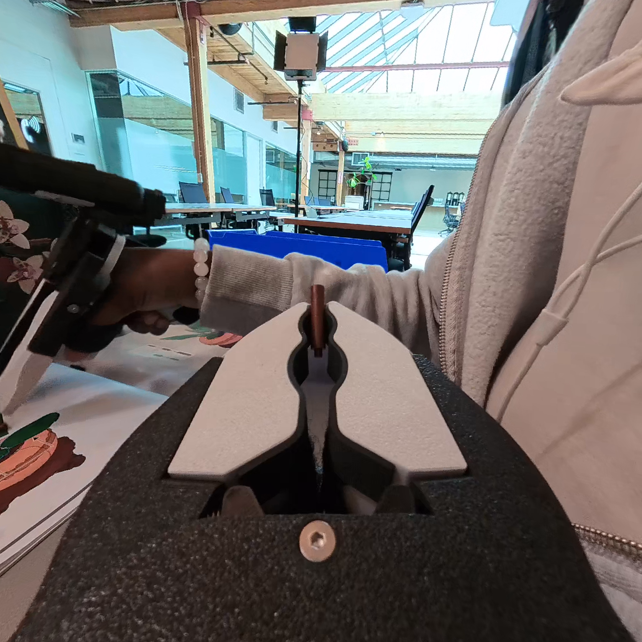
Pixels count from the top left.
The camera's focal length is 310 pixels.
Input: Could you estimate how far point x=163, y=123 is from the camera? Report lengths in inches.
Output: 190.4
Input: Could you estimate how far point x=81, y=466 is from the camera? Report lengths in inches.
Output: 7.5
Input: Could you estimate how far point x=285, y=426 is from the camera? Report lengths in inches.
Output: 2.9
Input: Could you estimate how far point x=47, y=114 is from the camera? Report lengths in inches.
Output: 156.0
Input: Could you estimate how far point x=17, y=461 is from the camera? Report lengths in inches.
Output: 7.5
Input: Could you estimate how far point x=519, y=230 is from the camera? Report lengths in inches.
Output: 7.4
